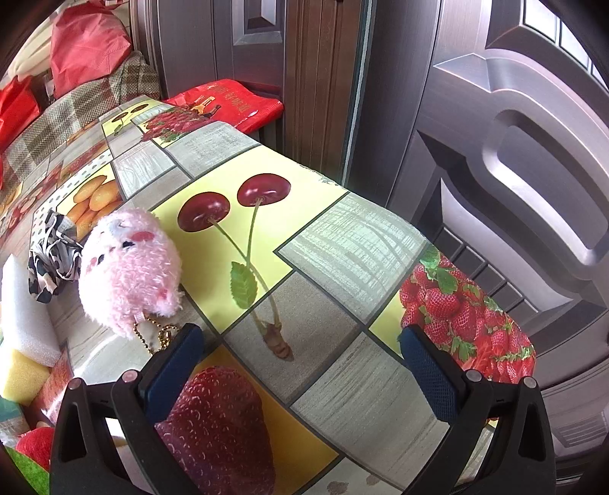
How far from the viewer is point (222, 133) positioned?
210 mm

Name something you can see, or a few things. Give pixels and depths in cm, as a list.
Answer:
- slick fruit-print tablecloth (343, 247): 13.4 cm
- pink fluffy toy (129, 270): 8.2 cm

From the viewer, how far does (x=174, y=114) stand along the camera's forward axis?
266 mm

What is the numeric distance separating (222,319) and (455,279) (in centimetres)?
13.9

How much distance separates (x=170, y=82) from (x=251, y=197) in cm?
67.2

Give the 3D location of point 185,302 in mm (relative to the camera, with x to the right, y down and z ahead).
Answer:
(-63, 24, 115)

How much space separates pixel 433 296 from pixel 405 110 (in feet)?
1.059

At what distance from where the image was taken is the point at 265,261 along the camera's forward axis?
0.425ft

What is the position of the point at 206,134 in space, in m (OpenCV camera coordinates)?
(-0.102, -0.132, 0.211)

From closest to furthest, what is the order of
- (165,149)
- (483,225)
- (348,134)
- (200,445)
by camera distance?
(200,445) → (165,149) → (348,134) → (483,225)

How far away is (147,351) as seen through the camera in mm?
98

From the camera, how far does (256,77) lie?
18.75 inches

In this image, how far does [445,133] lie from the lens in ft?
0.900

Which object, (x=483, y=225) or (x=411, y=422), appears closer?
(x=411, y=422)

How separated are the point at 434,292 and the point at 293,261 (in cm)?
8.5

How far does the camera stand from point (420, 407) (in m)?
0.088

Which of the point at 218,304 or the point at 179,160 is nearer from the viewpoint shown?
the point at 218,304

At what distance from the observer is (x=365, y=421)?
86mm
